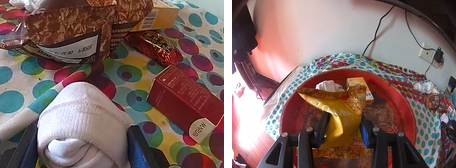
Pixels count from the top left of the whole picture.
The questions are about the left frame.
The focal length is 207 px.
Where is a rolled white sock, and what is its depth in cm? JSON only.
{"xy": [83, 129], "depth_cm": 9.5}
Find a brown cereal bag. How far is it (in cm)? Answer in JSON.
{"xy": [70, 24], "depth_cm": 12.5}
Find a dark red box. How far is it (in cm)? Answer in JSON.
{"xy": [187, 105], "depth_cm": 13.6}
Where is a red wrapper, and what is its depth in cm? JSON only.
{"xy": [157, 47], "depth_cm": 19.9}
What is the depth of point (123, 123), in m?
0.107
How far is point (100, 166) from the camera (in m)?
0.099
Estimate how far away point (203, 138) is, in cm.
13.5
